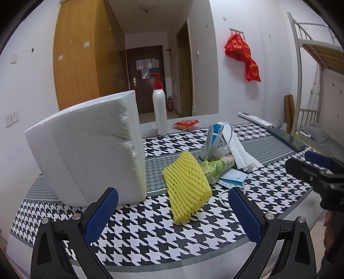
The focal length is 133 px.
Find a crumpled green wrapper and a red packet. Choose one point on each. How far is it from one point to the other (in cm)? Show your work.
Crumpled green wrapper: at (217, 166), depth ≈ 20.4 cm
Red packet: at (186, 124), depth ≈ 44.3 cm
Offset across the image ≈ 11.5 cm
Depth offset = 44.3 - 20.4 = 23.9 cm
Straight-line distance = √(offset across the image² + depth offset²) = √(11.5² + 23.9²) = 26.5 cm
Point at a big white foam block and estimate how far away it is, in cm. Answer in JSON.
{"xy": [90, 148], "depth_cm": 13.9}
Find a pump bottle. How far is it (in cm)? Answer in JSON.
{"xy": [159, 107], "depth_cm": 37.9}
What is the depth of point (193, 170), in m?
0.187
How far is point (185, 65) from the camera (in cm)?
237.0
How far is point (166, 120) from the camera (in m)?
0.405
